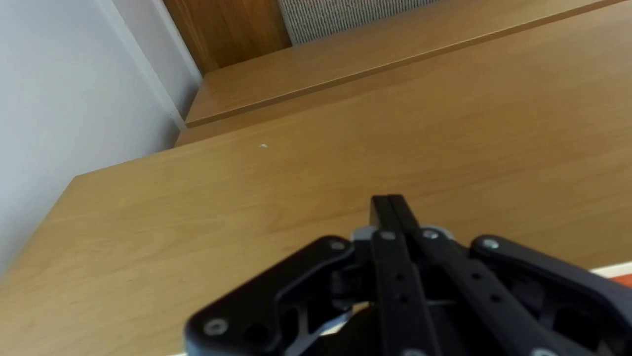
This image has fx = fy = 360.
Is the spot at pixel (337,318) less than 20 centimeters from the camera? Yes.
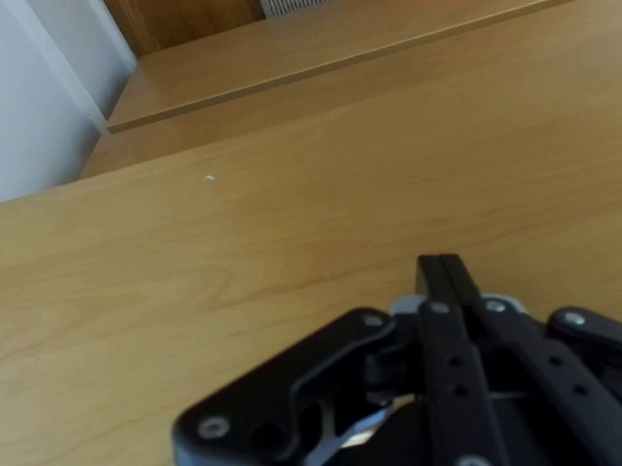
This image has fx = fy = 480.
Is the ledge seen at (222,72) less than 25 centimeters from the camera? No.
